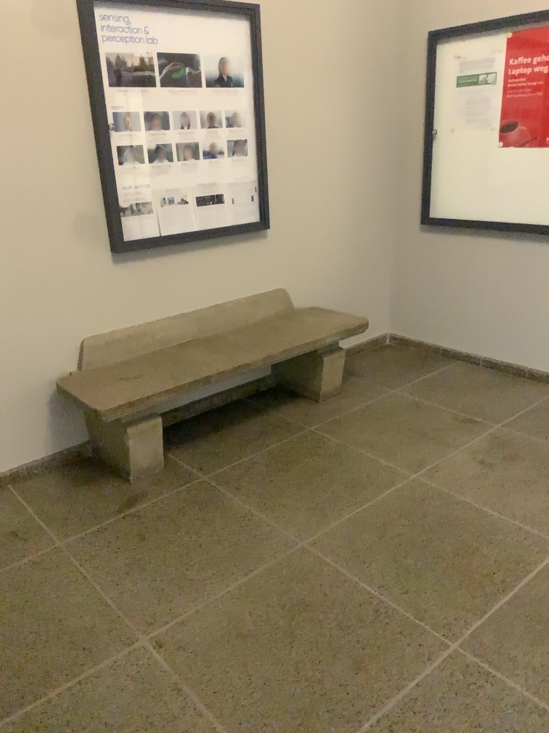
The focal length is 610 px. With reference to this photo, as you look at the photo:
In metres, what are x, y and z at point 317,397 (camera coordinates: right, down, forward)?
(0.26, 0.23, 3.58)

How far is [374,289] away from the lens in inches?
168

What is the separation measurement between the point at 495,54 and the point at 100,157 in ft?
7.34

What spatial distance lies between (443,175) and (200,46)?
168 centimetres

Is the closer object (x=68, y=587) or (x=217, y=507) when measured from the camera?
(x=68, y=587)

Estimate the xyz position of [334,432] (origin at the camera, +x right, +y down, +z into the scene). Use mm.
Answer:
(322, 388, 3189)

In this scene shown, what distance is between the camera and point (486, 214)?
3.66 m

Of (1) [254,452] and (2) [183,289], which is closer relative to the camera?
(1) [254,452]

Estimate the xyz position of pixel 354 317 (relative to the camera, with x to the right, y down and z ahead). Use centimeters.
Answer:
(51, -25, 377)

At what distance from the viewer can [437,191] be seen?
388cm

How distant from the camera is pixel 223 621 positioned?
77.5 inches

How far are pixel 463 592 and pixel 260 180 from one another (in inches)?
94.6

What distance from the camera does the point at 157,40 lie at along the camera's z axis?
285cm

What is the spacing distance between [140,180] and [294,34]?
1.27m

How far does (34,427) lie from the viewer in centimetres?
291

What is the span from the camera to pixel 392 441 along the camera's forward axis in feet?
10.0

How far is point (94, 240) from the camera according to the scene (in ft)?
9.48

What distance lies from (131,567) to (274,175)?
7.50 feet

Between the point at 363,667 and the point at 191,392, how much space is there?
4.74 ft

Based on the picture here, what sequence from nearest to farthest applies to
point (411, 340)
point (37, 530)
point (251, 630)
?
point (251, 630), point (37, 530), point (411, 340)

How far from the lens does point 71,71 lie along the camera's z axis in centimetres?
264

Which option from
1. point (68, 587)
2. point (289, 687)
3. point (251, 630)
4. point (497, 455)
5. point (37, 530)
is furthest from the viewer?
point (497, 455)

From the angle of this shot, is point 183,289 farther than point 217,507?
Yes
